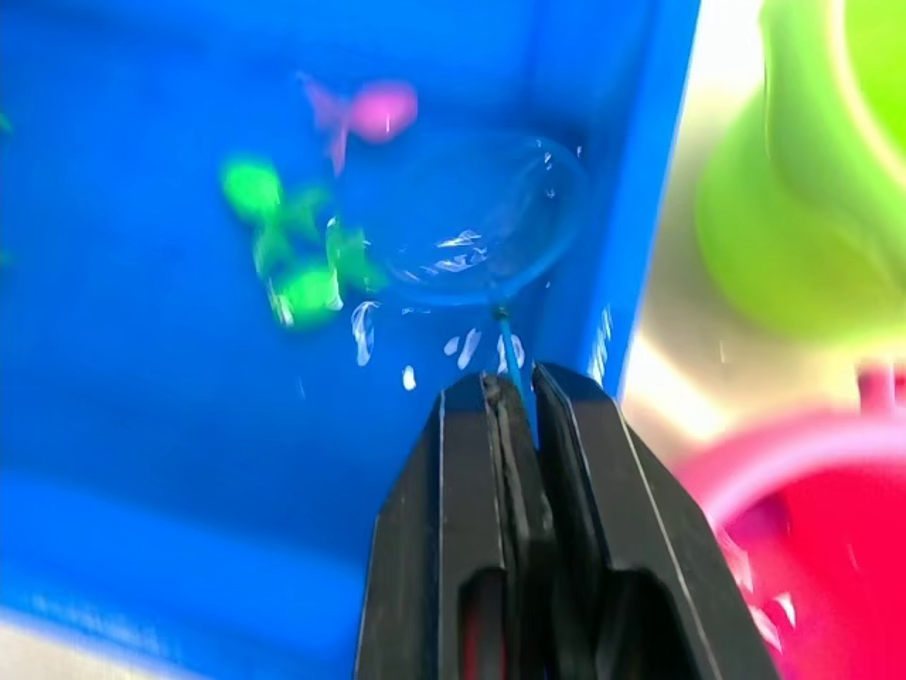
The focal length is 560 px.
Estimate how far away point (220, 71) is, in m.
0.19
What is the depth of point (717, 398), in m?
0.19
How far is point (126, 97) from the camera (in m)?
0.20
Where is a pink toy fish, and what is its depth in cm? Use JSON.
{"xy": [382, 109], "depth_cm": 18.0}
